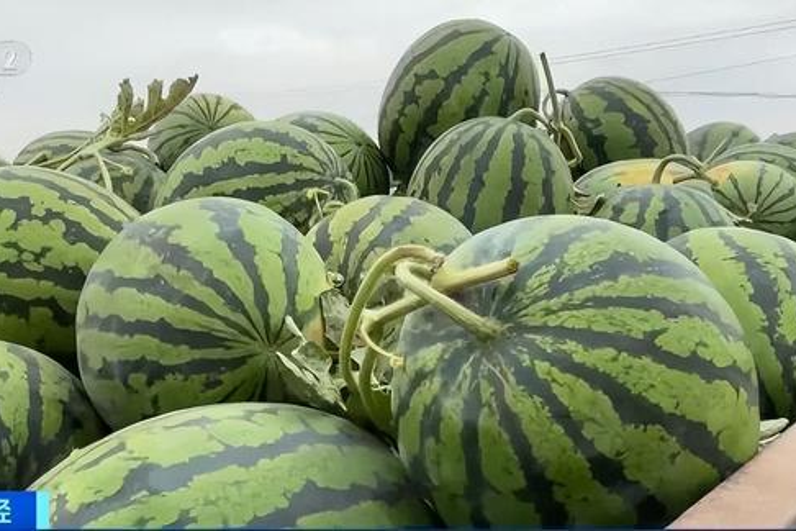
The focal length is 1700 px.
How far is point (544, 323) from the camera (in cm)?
102.2
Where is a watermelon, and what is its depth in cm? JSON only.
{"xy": [575, 382], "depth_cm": 100.6}
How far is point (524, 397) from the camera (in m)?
1.005
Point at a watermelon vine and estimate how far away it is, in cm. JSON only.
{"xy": [126, 127], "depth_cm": 183.1}
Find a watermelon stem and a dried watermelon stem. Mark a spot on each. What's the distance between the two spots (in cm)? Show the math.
Watermelon stem: pixel (366, 299), depth ~ 107.4 cm
Dried watermelon stem: pixel (418, 297), depth ~ 104.3 cm
Difference across the image ~ 3.2 cm
Depth difference = 107.4 - 104.3 = 3.1 cm
Total distance = sqrt(difference across the image**2 + depth difference**2) = sqrt(3.2**2 + 3.1**2) = 4.5 cm
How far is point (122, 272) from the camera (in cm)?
132.8
